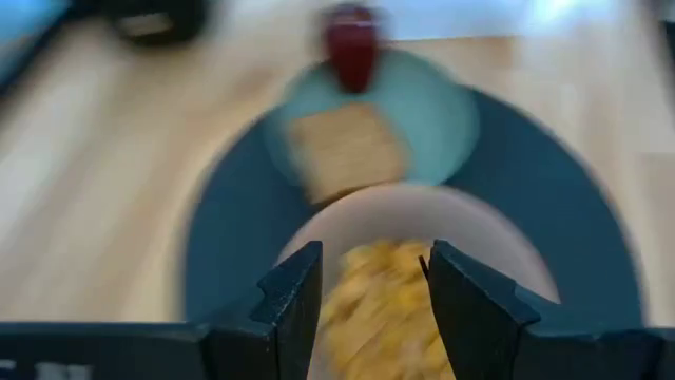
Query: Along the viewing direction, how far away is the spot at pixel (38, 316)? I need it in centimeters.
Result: Close to 27 cm.
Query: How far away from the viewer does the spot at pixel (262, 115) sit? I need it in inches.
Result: That's 14 in.
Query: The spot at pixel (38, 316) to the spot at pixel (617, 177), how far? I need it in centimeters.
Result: Straight line: 51 cm.
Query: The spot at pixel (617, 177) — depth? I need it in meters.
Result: Somewhere near 0.31 m.
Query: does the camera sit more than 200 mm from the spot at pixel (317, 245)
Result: No
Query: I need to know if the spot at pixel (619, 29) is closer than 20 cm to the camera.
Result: No
